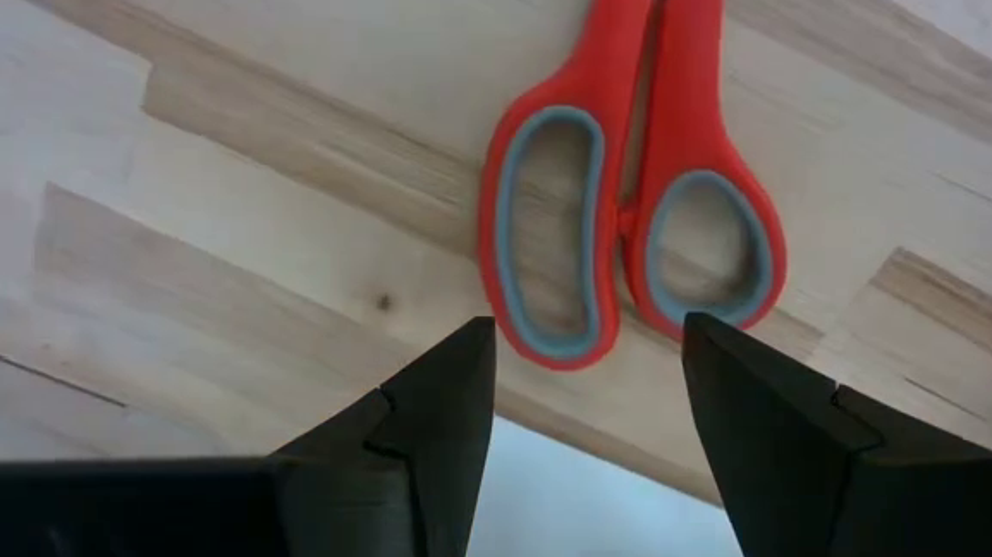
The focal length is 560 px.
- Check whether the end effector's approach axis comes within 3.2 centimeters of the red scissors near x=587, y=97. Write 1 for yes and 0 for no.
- 0
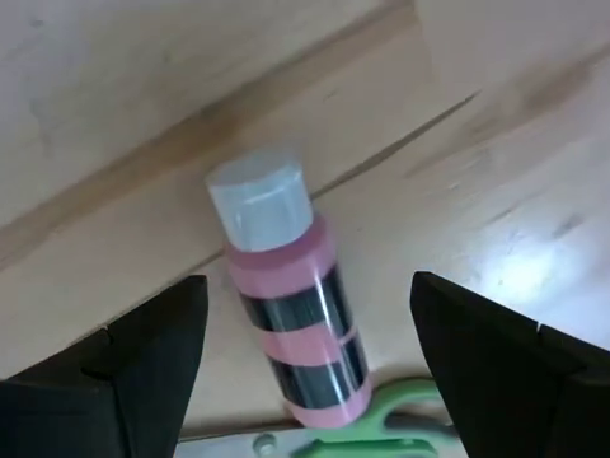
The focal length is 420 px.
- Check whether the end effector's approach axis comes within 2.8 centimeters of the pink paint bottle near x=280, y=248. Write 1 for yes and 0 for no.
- 1
